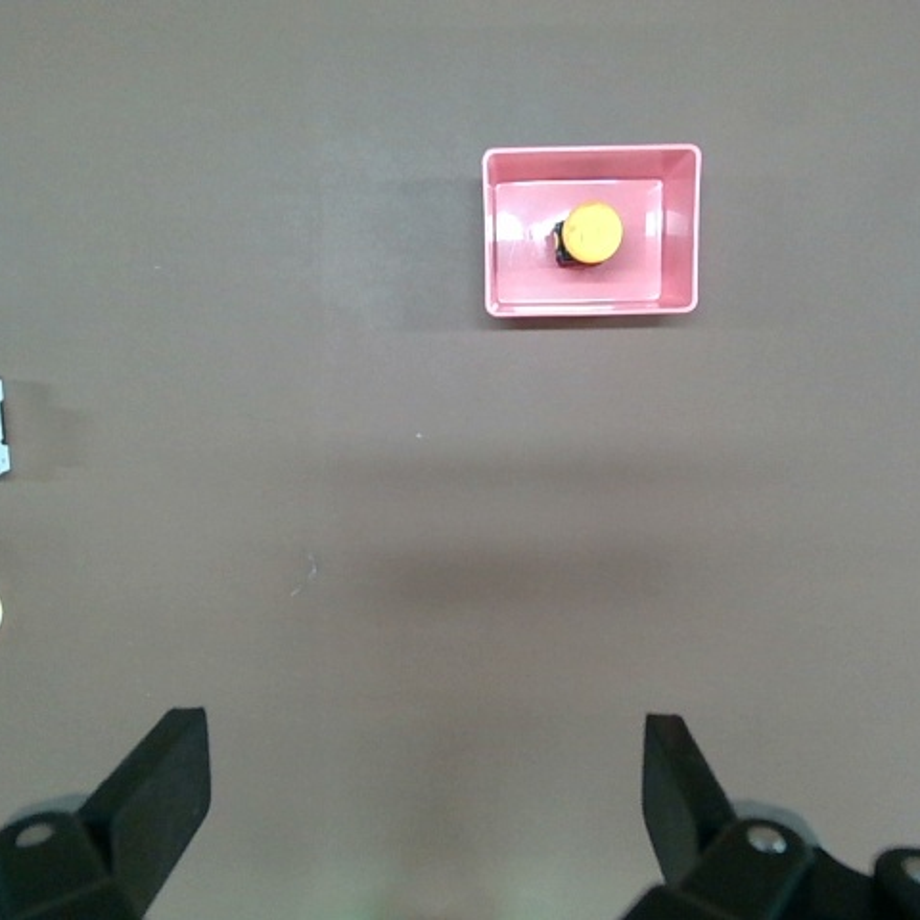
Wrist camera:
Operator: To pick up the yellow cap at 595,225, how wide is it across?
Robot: Looks like 0.039 metres.
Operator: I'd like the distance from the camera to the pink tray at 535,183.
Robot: 0.550 metres or so.
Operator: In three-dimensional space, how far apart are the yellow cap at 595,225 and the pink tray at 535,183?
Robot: Somewhere around 0.092 metres.
